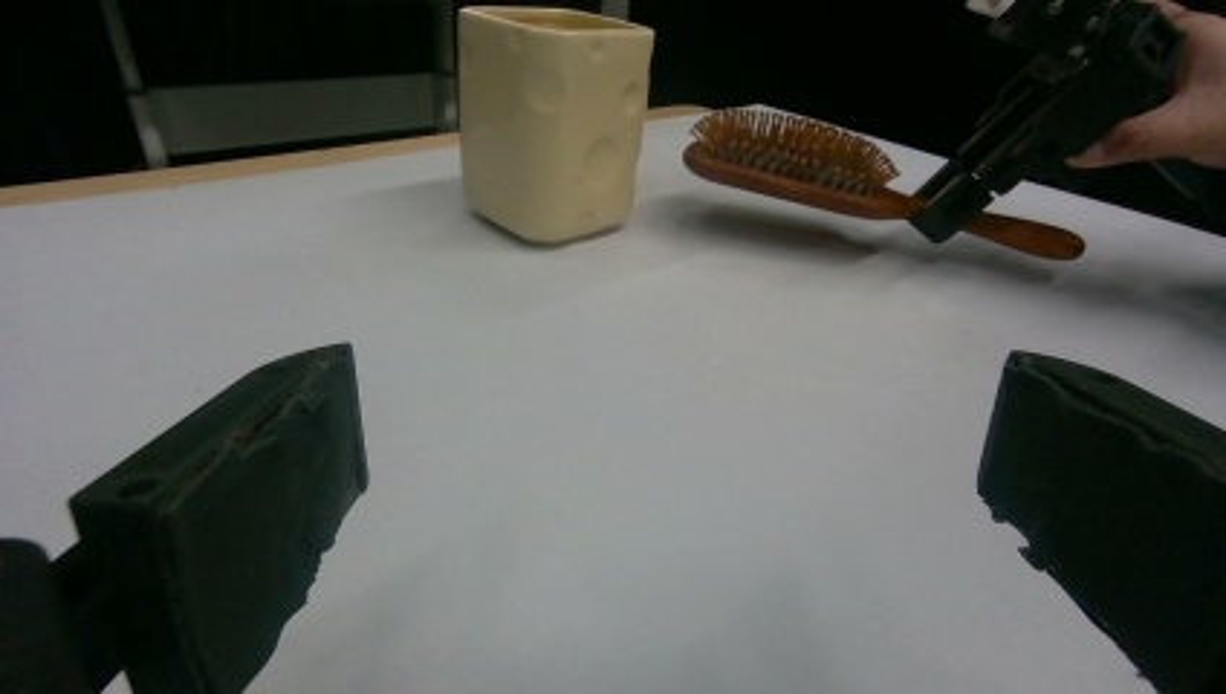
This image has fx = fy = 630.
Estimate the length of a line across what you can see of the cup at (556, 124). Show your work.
Actual size ≈ 10.0 cm
Endpoints: (461, 124), (643, 124)
Size in pixels = 643 - 461 = 182 px
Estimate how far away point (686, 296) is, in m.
0.324
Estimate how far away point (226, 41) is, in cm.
146.4
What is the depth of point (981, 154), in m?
0.361
